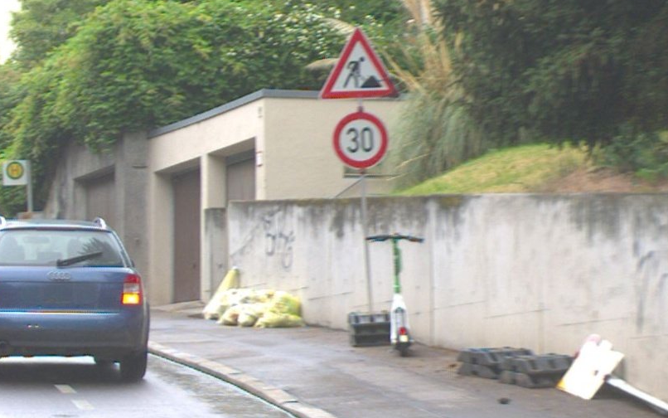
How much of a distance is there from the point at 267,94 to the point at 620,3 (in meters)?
23.7

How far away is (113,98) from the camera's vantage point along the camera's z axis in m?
47.5

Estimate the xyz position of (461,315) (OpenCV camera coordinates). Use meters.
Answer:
(1.25, 1.05, 28.04)

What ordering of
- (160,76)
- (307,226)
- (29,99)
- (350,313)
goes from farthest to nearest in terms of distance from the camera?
1. (29,99)
2. (160,76)
3. (307,226)
4. (350,313)

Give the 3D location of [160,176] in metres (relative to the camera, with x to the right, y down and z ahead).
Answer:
(-2.89, -0.55, 47.28)

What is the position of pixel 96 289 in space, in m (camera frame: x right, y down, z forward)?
(-2.03, 0.68, 24.27)

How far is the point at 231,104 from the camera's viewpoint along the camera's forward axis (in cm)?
4746

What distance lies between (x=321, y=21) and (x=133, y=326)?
2361cm

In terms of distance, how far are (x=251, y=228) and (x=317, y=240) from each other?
528cm

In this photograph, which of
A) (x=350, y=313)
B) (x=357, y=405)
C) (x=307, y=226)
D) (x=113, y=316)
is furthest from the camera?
(x=307, y=226)

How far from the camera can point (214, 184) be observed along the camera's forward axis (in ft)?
151

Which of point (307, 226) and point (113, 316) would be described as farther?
point (307, 226)

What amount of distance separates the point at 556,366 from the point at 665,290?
2056 millimetres

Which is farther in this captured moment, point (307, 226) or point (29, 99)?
point (29, 99)

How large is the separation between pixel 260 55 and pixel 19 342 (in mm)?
23383

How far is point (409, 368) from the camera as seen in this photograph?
24.8 meters

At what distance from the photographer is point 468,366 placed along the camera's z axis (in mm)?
25009

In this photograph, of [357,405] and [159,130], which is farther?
[159,130]

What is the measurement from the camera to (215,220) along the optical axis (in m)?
46.0

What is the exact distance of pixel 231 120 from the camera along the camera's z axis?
144 ft

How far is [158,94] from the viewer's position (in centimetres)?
4697

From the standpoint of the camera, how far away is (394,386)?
74.7 feet

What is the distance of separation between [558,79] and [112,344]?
14.6 feet
